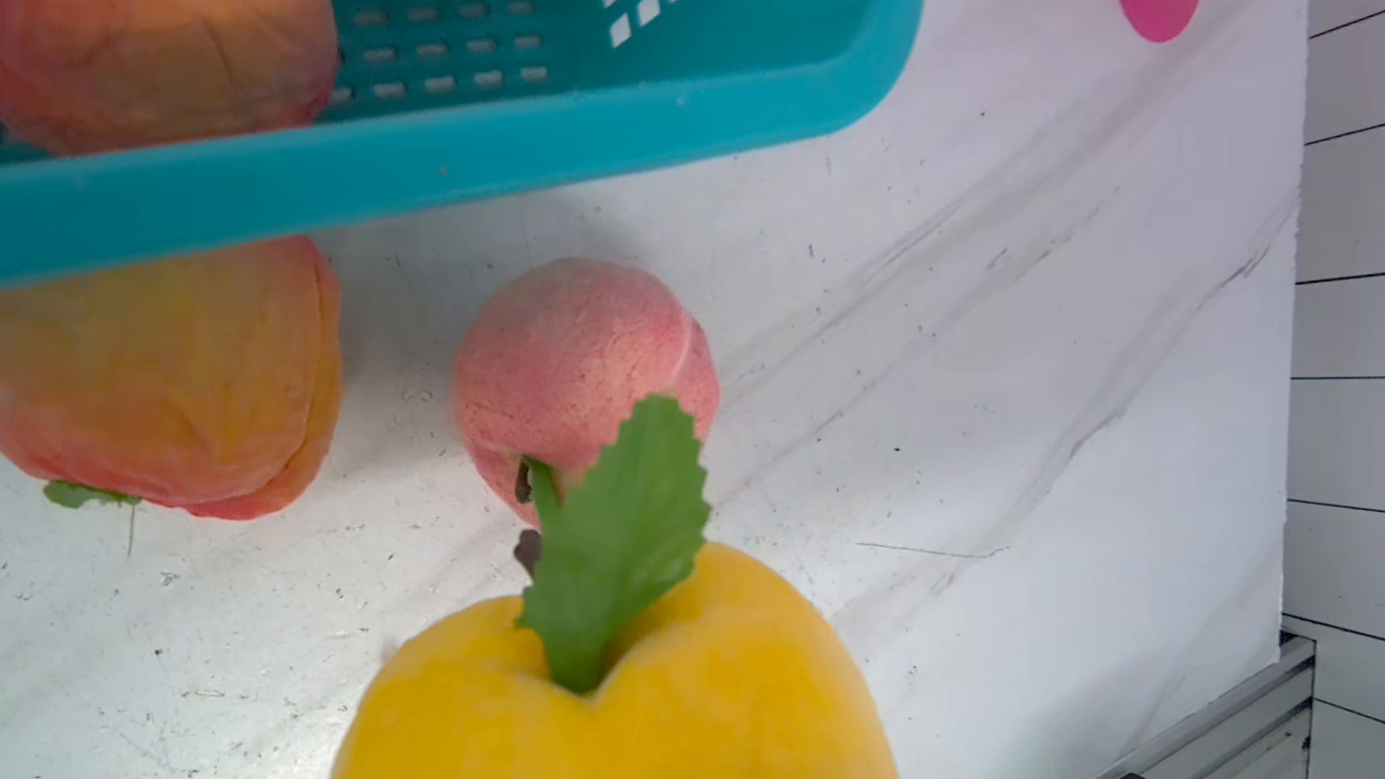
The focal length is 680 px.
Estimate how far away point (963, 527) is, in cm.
31.7
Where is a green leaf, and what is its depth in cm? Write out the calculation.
Location: (622, 533)
Endpoints: (542, 540), (698, 550)
Span in the image = √((698 - 542)² + (550 - 540)²) = 156 px
Physical span ≈ 1.9 cm
Distance = focal length × physical span / span in the image = 680 × 1.9 / 156 = 8.3 cm
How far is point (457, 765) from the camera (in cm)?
7.0
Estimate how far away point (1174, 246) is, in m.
0.36
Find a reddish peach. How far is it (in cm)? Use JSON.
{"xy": [582, 339], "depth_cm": 16.0}
